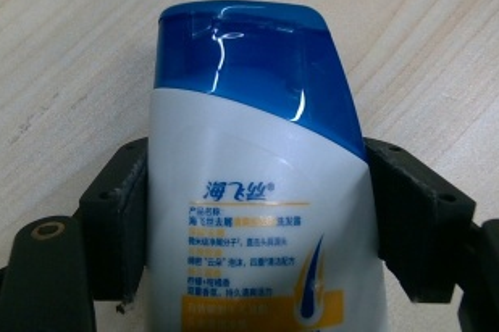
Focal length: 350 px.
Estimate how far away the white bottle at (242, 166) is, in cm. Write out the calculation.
Physical size ≈ 4.7 cm
Opposite edges: (147, 166), (367, 166)
Size in the image = 367 - 147 = 220 px
Depth = focal length * physical size / size in the image = 350 * 4.7 / 220 = 7.5 cm
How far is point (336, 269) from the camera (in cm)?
6.8
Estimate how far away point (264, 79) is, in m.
0.069
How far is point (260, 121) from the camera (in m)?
0.068
